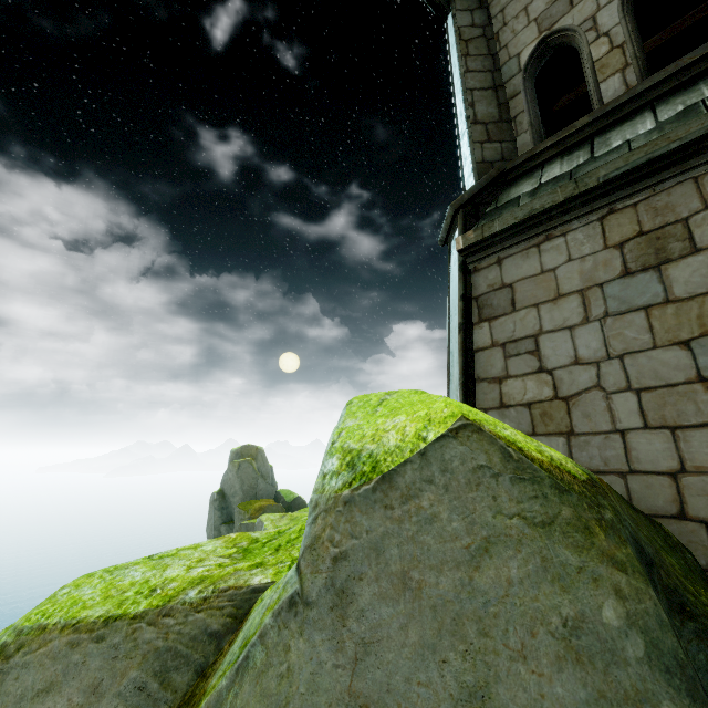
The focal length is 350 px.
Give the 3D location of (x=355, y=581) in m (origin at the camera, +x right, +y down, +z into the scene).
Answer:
(0.01, 0.96, 1.49)

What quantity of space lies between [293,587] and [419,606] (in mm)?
559

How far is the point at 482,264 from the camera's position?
15.1 feet

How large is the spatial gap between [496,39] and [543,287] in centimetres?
478

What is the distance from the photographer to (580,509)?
1573mm

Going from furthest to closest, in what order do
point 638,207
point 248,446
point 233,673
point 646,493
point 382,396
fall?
point 248,446, point 638,207, point 646,493, point 382,396, point 233,673

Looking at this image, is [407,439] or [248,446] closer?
[407,439]

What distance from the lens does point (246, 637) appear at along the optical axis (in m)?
1.64

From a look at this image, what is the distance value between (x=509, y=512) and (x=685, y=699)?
29.3 inches

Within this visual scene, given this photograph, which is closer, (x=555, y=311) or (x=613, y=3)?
(x=555, y=311)

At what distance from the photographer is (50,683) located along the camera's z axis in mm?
1711

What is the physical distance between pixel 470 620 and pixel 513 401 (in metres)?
2.92

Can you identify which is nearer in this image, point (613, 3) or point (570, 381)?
point (570, 381)

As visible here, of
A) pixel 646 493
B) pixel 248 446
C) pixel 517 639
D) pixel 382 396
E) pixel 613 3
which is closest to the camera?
pixel 517 639

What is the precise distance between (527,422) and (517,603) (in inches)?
106

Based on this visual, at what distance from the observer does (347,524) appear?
1.60 meters

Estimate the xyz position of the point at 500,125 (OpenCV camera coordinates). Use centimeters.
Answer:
(220, -344, 532)

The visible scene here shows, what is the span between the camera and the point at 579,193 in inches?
144

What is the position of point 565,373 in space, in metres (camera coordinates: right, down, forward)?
(2.16, 0.20, 3.60)

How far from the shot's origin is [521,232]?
4.19m

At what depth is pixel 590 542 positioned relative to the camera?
4.81 ft

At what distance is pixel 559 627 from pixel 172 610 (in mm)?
1831

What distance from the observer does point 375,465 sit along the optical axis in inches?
69.4
